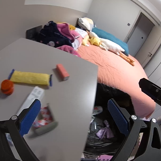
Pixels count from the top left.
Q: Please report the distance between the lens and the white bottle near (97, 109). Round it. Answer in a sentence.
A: It's 21 inches away.
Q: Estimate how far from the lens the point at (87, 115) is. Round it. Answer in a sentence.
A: The depth is 9 inches.
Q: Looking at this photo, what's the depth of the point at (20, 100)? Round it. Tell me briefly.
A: Somewhere near 7 inches.
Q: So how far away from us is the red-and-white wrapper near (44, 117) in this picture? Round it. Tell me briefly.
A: 7 inches or so.
